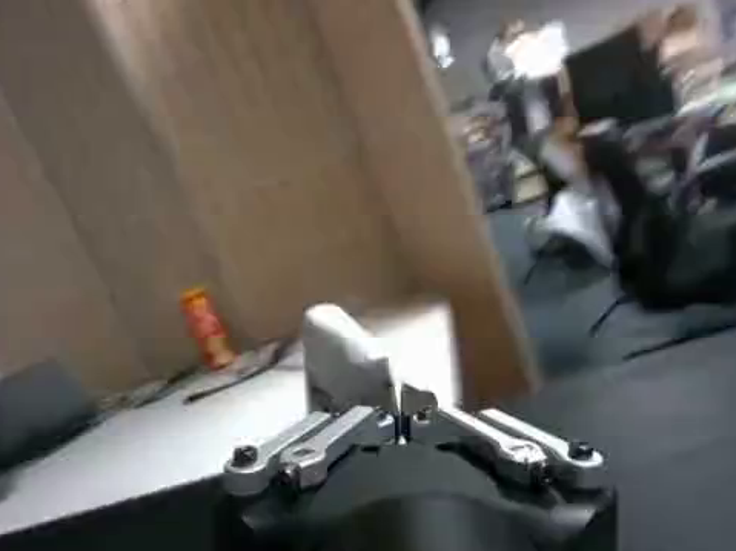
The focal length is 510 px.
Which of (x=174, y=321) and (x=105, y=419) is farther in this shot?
(x=174, y=321)

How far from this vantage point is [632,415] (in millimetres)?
519

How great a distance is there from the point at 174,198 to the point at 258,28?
489 mm

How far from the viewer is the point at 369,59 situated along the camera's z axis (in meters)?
1.084

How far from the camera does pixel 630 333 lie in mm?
2314

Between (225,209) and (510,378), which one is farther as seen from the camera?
(225,209)

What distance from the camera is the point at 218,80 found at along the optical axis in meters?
1.278

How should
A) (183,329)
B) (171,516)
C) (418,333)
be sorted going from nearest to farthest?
(171,516) → (418,333) → (183,329)

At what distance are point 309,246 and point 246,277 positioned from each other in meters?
0.194

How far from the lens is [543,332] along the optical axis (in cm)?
269.2

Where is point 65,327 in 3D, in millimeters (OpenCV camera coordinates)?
(-988, 170, 1655)

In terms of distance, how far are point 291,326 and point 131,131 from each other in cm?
66.8

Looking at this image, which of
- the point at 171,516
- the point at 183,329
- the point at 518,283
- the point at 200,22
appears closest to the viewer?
the point at 171,516

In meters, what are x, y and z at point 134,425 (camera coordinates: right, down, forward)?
(-0.522, 0.337, 1.133)

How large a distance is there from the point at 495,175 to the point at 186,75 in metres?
5.185

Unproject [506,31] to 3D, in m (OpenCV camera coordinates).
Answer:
(1.802, -3.178, 6.554)

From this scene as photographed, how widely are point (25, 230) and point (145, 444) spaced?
37.68 inches

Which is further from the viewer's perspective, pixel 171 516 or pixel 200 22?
pixel 200 22

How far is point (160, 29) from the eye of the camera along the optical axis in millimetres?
1234

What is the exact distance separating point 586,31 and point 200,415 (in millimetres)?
7150

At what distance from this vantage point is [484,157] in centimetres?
603.0

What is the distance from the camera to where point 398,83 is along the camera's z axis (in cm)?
102.3

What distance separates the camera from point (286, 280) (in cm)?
142.9
